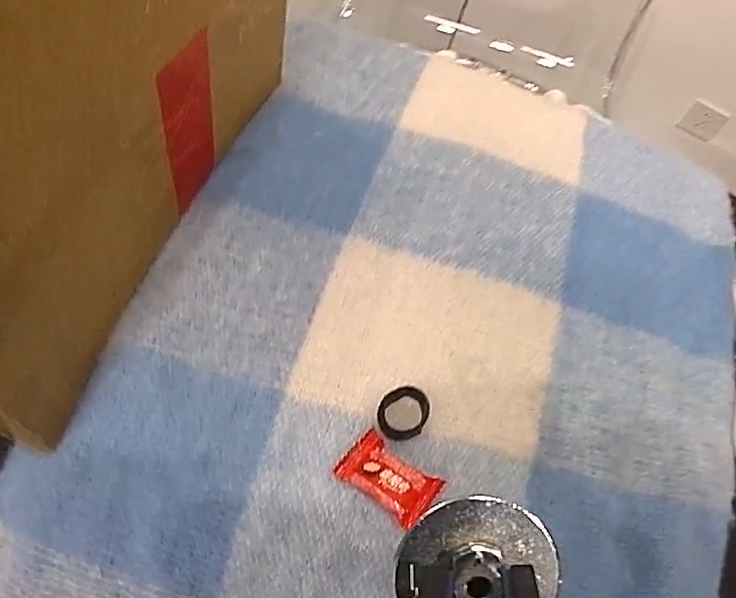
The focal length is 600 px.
Need the closer of the point at (121, 219) and the point at (423, 302) to the camera. Answer in JSON.
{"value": "point at (121, 219)"}
How far does the camera sit from the point at (305, 275) (meters)? No need to be exact. Answer in JSON.
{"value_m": 0.32}
Depth check: which is nearer the camera, the point at (478, 179) or the point at (170, 82)? Answer in JSON.
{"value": "point at (170, 82)"}
How far from the point at (47, 438) is the point at (170, 82) (meters)? No need to be exact. Answer in JSON.
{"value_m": 0.17}
